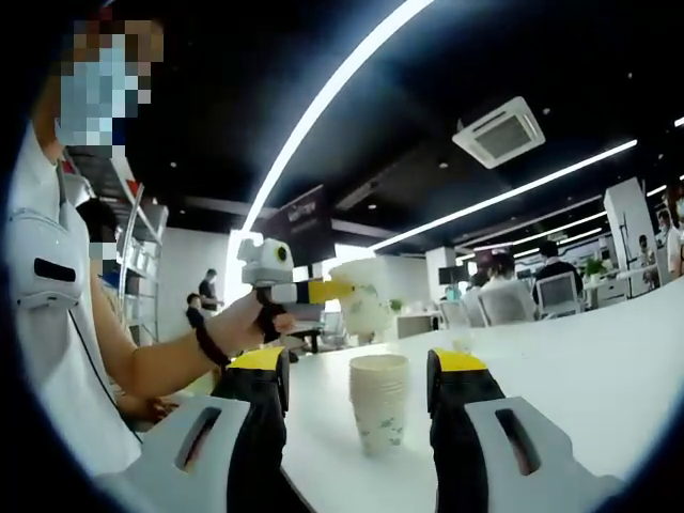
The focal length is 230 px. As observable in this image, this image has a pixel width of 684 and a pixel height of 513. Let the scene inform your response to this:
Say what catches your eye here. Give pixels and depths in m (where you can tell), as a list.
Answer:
- white bench (556,374)
- held cup (363,301): 0.243 m

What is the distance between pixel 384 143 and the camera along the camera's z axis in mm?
2992

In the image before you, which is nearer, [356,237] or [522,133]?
[522,133]

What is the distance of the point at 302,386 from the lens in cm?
48.8

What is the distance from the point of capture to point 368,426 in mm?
194

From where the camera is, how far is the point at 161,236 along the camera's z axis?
2635mm

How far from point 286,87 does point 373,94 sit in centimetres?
97.9

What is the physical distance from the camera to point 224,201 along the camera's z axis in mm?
3699

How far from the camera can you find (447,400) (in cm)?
6.8

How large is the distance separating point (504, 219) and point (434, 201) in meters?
2.560

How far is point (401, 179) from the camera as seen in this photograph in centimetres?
383.0

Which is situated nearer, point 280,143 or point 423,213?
point 280,143

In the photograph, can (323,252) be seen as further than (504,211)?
No

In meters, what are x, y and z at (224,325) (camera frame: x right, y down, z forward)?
(-0.196, 0.115, 0.290)

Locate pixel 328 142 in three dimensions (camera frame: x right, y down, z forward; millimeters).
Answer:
(-355, -1502, 2915)

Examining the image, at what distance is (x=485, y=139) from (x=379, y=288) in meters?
2.954

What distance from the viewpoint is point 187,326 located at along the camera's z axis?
356.8 centimetres

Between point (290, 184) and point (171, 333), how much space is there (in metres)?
3.947
